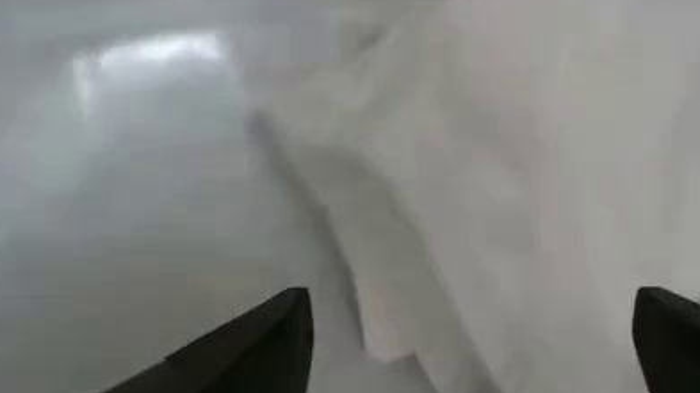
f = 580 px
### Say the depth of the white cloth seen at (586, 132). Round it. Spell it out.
twenty-one centimetres

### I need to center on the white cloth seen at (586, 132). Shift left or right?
right

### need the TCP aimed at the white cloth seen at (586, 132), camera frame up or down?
up

